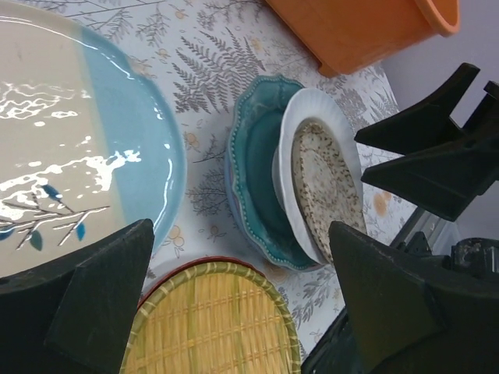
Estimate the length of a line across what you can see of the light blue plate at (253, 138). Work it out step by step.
Physical span ≈ 17.6 cm
Edges: (259, 76), (275, 263)
Span in the image = √((275 − 259)² + (263 − 76)²) = 188 px
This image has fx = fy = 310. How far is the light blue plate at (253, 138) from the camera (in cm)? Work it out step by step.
Distance from the camera = focal length × physical span ÷ span in the image = 310 × 17.6 ÷ 188 = 29.0 cm
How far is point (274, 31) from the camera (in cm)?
42.5
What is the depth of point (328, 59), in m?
0.446
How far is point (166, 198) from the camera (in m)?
0.252
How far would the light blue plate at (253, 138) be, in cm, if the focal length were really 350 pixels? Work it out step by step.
Distance from the camera = focal length × physical span ÷ span in the image = 350 × 17.6 ÷ 188 = 32.8 cm
